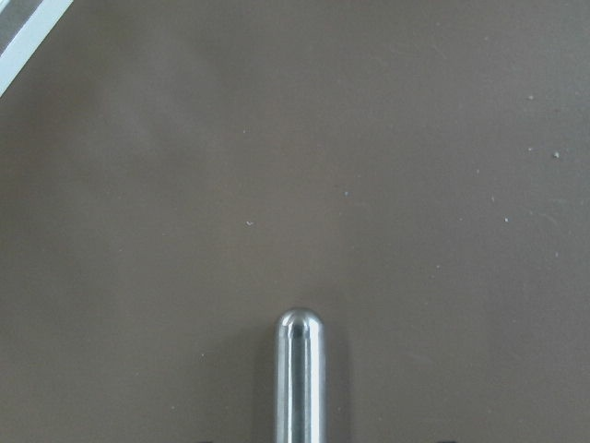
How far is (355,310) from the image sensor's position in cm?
20.9

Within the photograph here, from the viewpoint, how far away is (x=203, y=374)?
0.692 feet

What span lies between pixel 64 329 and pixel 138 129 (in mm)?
111

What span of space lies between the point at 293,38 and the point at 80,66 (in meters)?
0.122

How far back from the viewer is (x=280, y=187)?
22.2 cm

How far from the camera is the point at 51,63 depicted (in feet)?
0.806

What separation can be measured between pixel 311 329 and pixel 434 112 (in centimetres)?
12.7

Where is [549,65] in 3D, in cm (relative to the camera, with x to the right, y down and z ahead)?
(13.1, -8.1, 21.9)

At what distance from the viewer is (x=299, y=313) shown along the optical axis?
8.26 inches

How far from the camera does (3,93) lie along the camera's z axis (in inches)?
9.66

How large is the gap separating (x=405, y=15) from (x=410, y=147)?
0.074 meters

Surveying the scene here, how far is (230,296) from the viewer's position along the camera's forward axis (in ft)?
0.707

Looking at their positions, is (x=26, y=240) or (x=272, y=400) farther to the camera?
(x=26, y=240)

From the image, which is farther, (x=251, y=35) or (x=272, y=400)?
(x=251, y=35)

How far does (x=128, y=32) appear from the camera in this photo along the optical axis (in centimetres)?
24.4

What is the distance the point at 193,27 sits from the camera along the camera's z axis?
24.1cm

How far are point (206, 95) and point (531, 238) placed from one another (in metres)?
0.182

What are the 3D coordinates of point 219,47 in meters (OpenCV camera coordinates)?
(-0.042, -0.098, 0.237)

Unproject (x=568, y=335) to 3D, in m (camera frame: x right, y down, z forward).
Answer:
(0.127, 0.052, 0.199)

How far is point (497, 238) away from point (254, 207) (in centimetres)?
12.1

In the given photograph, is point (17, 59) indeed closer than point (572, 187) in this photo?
No
